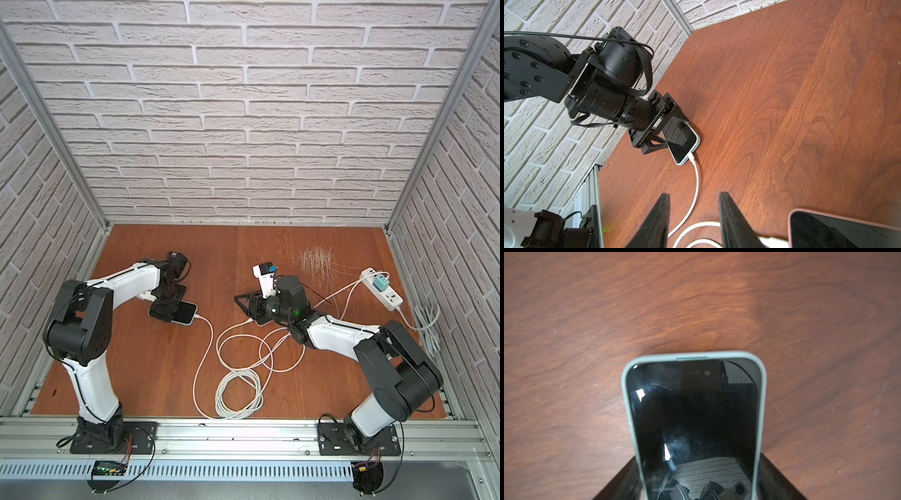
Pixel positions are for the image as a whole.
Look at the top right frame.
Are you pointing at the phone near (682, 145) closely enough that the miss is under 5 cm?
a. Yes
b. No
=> b
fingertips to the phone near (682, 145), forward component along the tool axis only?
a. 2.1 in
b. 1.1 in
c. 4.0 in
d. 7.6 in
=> d
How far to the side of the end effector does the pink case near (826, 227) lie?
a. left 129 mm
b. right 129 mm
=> b
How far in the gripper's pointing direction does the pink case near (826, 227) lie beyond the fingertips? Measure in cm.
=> 1.8 cm.
